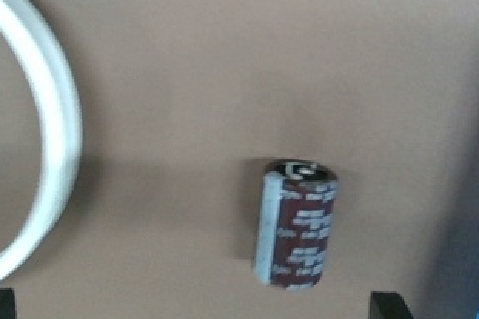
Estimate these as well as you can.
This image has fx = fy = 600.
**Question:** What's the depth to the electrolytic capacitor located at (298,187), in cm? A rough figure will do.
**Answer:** Approximately 23 centimeters.

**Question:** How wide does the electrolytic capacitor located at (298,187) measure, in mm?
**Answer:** Just about 27 millimeters.

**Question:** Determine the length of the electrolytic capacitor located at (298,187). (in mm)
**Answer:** I'd put the electrolytic capacitor located at (298,187) at 52 millimeters.

